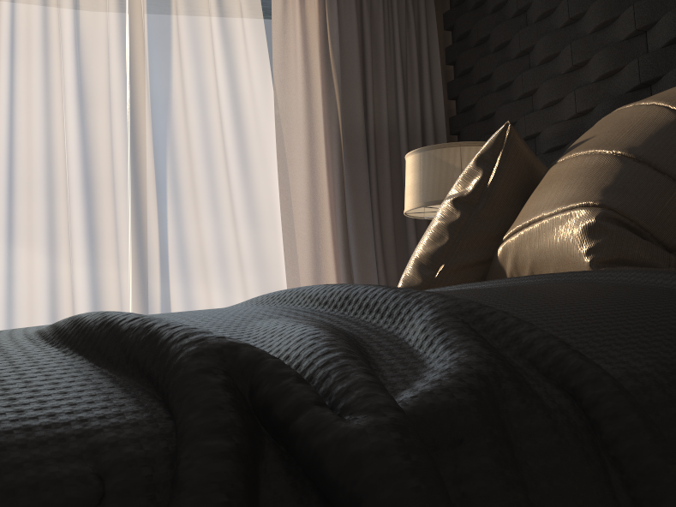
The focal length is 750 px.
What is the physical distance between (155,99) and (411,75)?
139 cm

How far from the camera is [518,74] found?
11.2 ft

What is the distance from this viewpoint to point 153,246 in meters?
3.46

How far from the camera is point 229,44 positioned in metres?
3.76

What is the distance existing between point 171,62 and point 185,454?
11.6 ft

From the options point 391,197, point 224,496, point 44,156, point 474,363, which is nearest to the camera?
point 224,496

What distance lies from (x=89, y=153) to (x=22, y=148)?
0.82 ft

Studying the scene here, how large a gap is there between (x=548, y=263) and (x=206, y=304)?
8.24 ft

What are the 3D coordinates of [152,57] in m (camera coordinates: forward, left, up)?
(3.63, 0.85, 0.91)

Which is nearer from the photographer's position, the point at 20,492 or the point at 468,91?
the point at 20,492

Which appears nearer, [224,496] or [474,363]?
[224,496]

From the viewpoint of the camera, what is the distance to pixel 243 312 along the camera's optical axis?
56cm

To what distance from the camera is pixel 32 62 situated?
133 inches

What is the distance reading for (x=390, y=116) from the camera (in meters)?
4.13

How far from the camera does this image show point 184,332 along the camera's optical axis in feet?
1.05

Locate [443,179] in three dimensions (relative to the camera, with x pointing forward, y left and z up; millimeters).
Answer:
(2706, -382, 269)

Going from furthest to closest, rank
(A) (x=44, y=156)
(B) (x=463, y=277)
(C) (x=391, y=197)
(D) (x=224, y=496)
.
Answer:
(C) (x=391, y=197) > (A) (x=44, y=156) > (B) (x=463, y=277) > (D) (x=224, y=496)

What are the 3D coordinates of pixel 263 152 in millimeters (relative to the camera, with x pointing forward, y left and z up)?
(3779, 359, 495)

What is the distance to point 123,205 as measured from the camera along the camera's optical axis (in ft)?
11.6

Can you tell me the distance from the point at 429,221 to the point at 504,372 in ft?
12.6

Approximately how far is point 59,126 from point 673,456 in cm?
337

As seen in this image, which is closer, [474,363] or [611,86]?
[474,363]

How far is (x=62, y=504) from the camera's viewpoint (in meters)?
0.25
